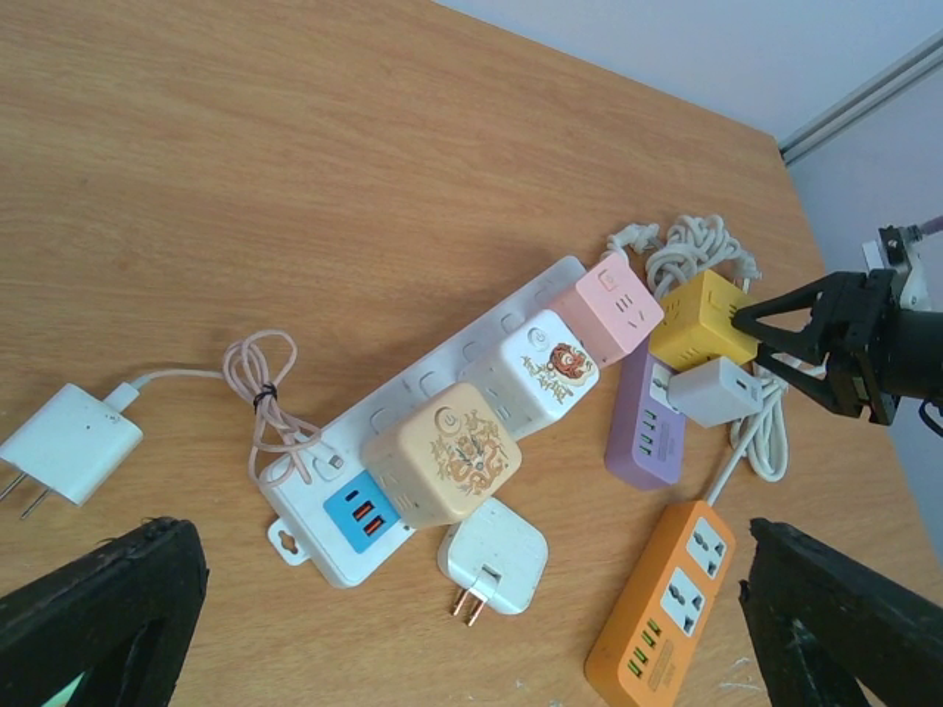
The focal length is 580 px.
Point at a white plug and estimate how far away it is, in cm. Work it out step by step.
Pixel: (497, 560)
Edge pixels: (469, 596), (523, 519)
Size in pixels = √((523 − 469)² + (596 − 519)²) = 94 px
Physical size ≈ 5.9 cm
Depth = focal length × physical size / size in pixels = 580 × 5.9 / 94 = 36.4 cm
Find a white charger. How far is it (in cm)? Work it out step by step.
Pixel: (72, 439)
Edge pixels: (35, 412), (104, 481)
Size in pixels = √((104 − 35)² + (481 − 412)²) = 98 px
Physical size ≈ 4.3 cm
Depth = focal length × physical size / size in pixels = 580 × 4.3 / 98 = 25.4 cm
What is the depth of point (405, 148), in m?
0.467
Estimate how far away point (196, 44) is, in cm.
40.6
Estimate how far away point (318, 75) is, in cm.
45.0
